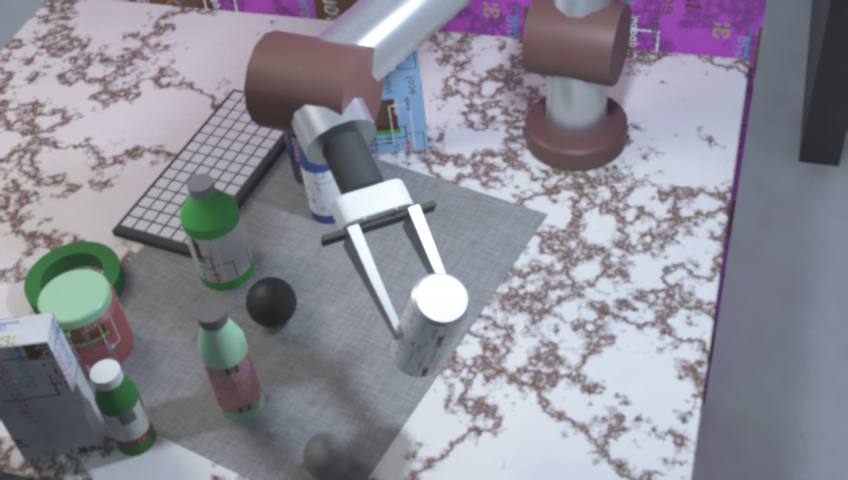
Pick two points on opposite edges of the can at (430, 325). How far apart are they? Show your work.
Physical size: about 5.0 cm
Edges: (404, 312), (454, 337)
Apparent size = sqrt((454 - 404)^2 + (337 - 312)^2) = 56 px
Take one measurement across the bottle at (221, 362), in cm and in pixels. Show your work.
Physical size: about 4.6 cm
Edges: (205, 368), (249, 353)
Apparent size = sqrt((249 - 205)^2 + (368 - 353)^2) = 46 px
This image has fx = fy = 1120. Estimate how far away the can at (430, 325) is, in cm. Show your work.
Distance = focal length * physical size / apparent size = 1120 * 5.0 / 56 = 100.0 cm
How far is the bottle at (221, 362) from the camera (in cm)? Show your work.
Distance = focal length * physical size / apparent size = 1120 * 4.6 / 46 = 112.0 cm
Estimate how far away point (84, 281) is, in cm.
124.0
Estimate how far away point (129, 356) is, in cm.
128.7
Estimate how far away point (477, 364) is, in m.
1.237
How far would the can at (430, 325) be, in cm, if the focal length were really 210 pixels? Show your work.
Distance = focal length * physical size / apparent size = 210 * 5.0 / 56 = 18.8 cm
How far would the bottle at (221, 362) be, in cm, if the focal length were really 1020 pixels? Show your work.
Distance = focal length * physical size / apparent size = 1020 * 4.6 / 46 = 102.0 cm
